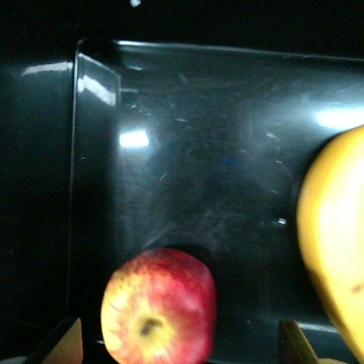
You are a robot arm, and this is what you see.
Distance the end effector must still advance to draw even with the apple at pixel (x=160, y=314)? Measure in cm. 1.1cm.
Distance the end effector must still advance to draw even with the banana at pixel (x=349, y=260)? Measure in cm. 2.4cm.
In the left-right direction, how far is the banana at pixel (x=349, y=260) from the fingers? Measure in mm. Should be 93mm right.
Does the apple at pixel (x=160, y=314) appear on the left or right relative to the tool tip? I'd say left.
